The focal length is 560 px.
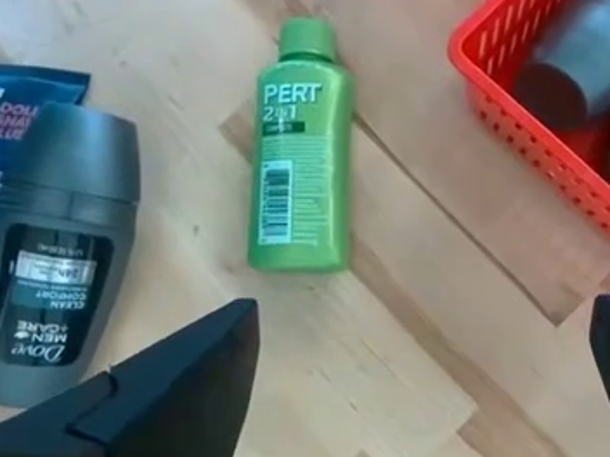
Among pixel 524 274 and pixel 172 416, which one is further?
pixel 524 274

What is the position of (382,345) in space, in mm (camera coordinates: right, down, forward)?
(31, 46, 221)

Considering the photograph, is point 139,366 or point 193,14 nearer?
point 139,366

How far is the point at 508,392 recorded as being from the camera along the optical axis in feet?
0.694

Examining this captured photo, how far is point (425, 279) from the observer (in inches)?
8.77

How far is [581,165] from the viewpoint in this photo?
0.589ft

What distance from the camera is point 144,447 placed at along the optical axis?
2.68 inches

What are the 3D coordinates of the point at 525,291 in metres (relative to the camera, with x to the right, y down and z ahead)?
(0.089, 0.025, 0.217)

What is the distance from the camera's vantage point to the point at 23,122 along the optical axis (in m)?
0.243

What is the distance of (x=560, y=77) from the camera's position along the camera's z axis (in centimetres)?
18.6

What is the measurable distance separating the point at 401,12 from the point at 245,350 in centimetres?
19.0

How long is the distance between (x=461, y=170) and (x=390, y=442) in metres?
0.112

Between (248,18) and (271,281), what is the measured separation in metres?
0.114

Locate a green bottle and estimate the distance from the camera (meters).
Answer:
(304, 168), 0.209 meters

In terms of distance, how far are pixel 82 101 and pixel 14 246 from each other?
0.076 m

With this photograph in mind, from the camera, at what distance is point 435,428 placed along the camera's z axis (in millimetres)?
213

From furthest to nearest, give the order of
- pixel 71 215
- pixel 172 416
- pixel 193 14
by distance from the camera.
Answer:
pixel 193 14 → pixel 71 215 → pixel 172 416

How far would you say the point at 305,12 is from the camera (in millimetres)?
247
